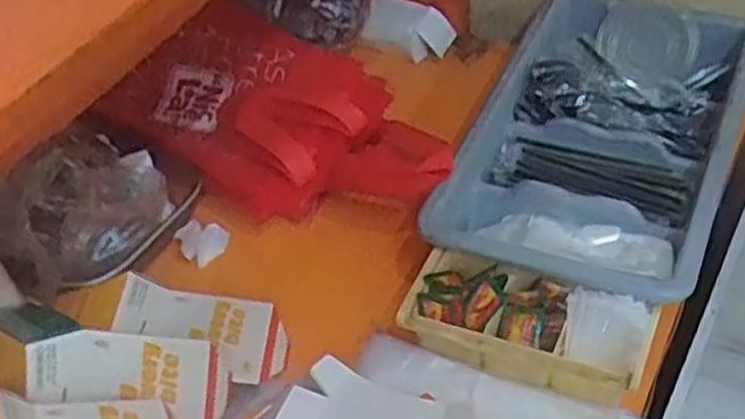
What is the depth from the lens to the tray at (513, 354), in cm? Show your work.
Edges: (405, 297), (648, 359)
Physical size across the line of sight ≈ 24.7 cm
Size in pixels = √((648 - 405)² + (359 - 297)²) = 251 px
Focal length ≈ 820 px
Distance = focal length × physical size / size in pixels = 820 × 24.7 / 251 = 80.7 cm
